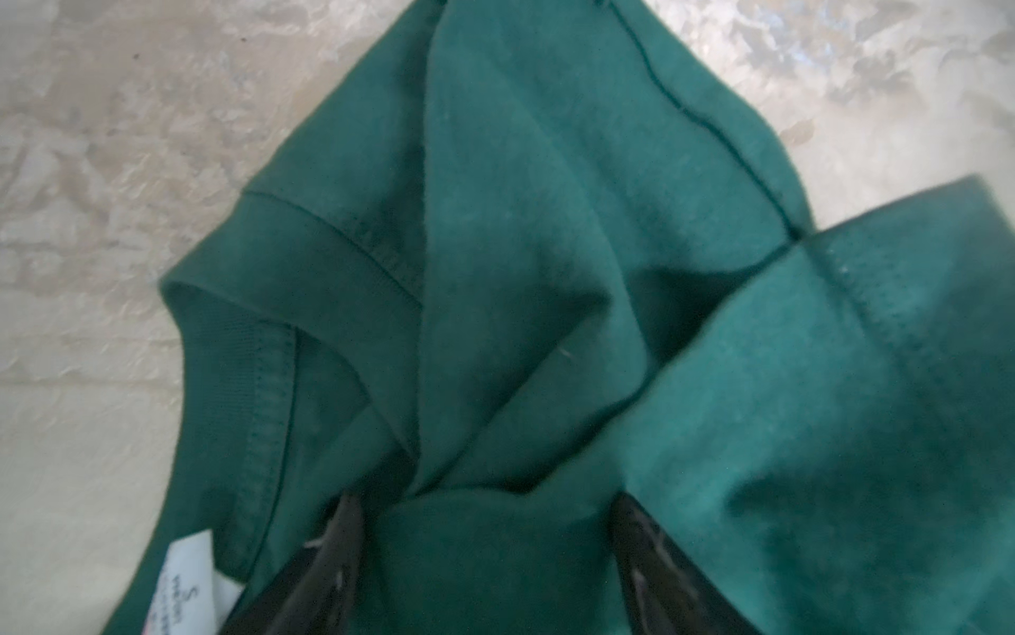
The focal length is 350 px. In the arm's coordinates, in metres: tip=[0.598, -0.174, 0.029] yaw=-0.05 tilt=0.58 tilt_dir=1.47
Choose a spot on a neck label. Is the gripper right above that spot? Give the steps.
Neck label: pixel (189, 582)
Where the gripper would land: (487, 512)
Offset right in the image ≈ -0.072 m
Offset up in the image ≈ -0.013 m
Image right, in the arm's axes = (cos(yaw), sin(yaw)) = (cos(-0.05), sin(-0.05)) = (0.999, -0.050)
Image up, in the arm's axes = (-sin(yaw), cos(yaw)) = (0.050, 0.999)
Move = offset right · image right + offset up · image up = -0.072 · (0.999, -0.050) + (-0.013) · (0.050, 0.999) = (-0.073, -0.009) m
Goal = tip + move = (0.598, -0.174) + (-0.073, -0.009) = (0.525, -0.183) m
Length of the move = √((-0.073)² + (-0.009)²) = 0.074 m
Lined up (within 0.02 m)? 0.074 ≥ 0.02, so no
